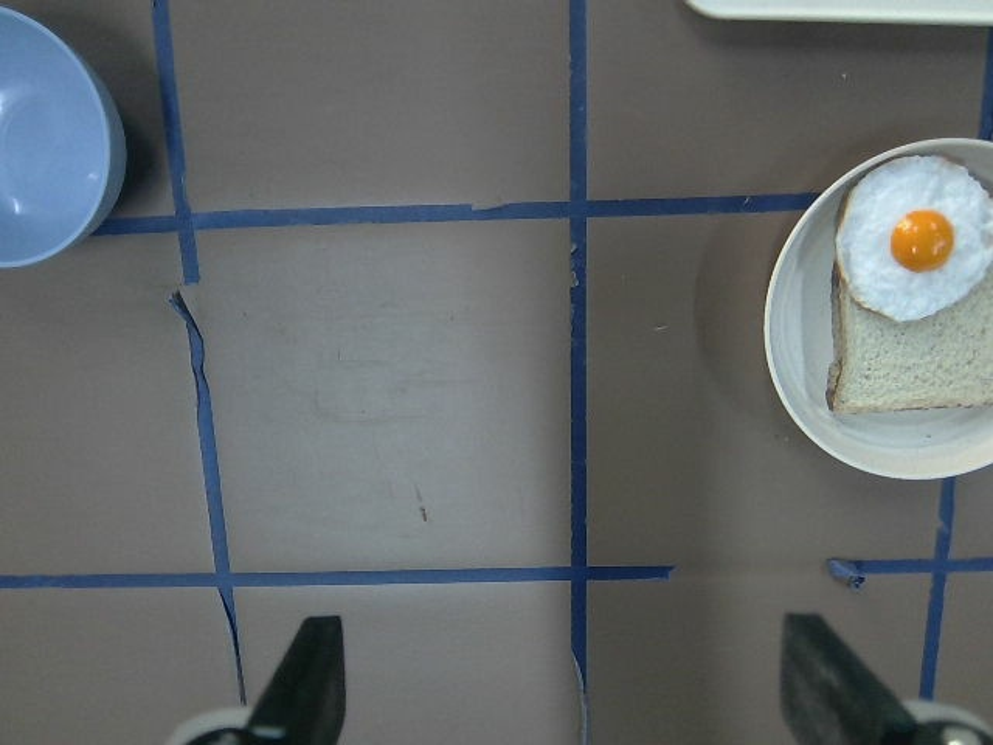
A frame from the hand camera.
Question: Which image direction, left or right, takes a centred tool toward the plate at (936, 443)?
Answer: Right

Question: From the camera's view, is it false that the bread at (928, 363) is to the right of the gripper?
Answer: No

Question: If only the left half of the picture were kept, would the part of the plate at (936, 443) be cropped out?
Answer: Yes

Question: If the photo were mistakenly rotated 180 degrees and then flipped top-to-bottom, which side of centre would the fried egg at (916, 232) be on, right or left?
Answer: Left

